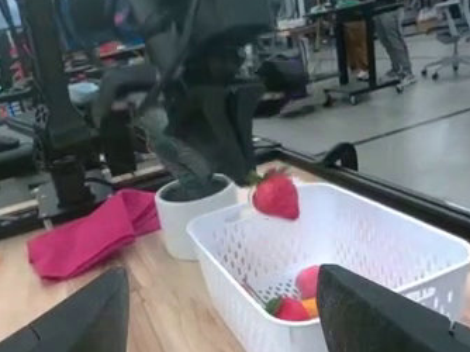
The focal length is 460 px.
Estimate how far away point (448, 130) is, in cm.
345.6
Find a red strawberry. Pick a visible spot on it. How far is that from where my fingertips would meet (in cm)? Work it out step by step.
Where the fingertips would meet: pixel (224, 281), depth ≈ 10.9 cm
Red strawberry: pixel (276, 197), depth ≈ 31.5 cm
Forward = object depth - fingertip depth = 31.5 - 10.9 = 20.6 cm
Right of the fingertips ≈ 5.6 cm
Down from the fingertips ≈ -2.3 cm
Straight-line distance = √(forward² + right² + down²) = √(20.6² + 5.6² + (-2.3)²) = 21.5 cm
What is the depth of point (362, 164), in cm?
318.6
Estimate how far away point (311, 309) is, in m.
0.37
